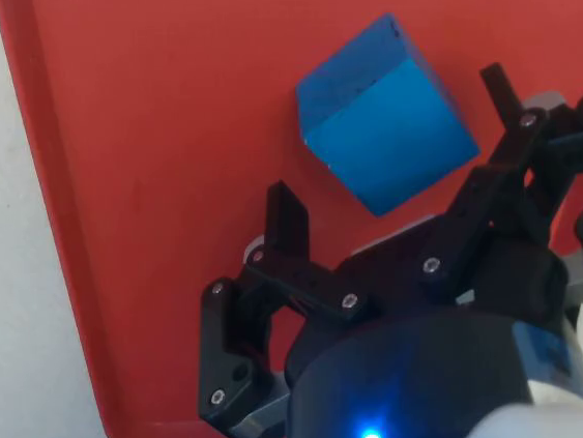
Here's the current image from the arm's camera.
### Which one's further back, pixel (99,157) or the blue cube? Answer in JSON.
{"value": "pixel (99,157)"}

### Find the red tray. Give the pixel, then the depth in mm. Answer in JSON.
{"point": [151, 170], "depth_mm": 291}

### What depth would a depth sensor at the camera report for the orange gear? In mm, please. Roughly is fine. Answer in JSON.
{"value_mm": null}

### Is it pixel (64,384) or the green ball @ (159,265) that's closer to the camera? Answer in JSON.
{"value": null}

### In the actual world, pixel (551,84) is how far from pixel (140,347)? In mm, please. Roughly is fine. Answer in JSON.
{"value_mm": 251}

